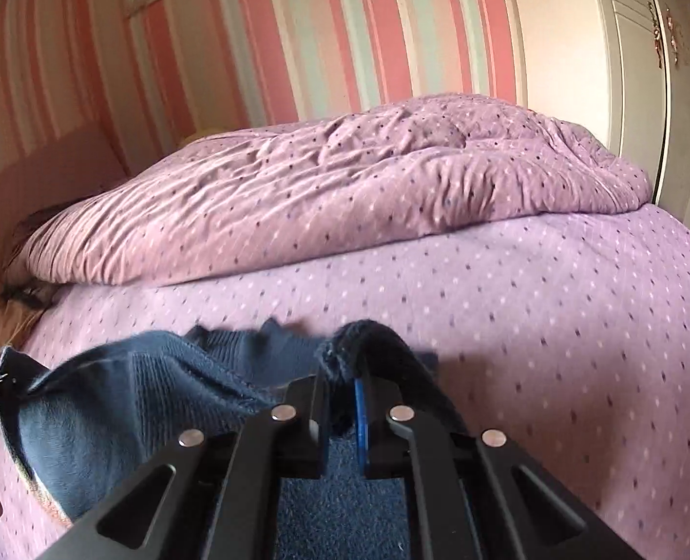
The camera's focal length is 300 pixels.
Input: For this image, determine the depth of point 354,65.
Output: The camera is 105.5 centimetres from point 354,65.
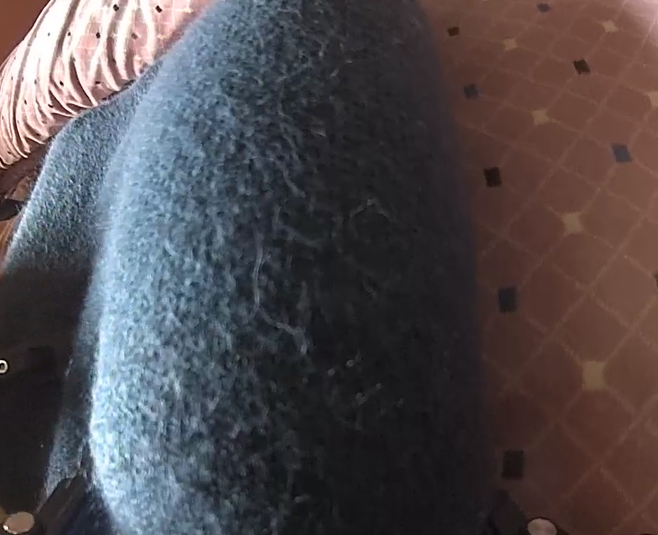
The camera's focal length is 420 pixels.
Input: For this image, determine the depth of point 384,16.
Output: The camera is 11.5 centimetres from point 384,16.
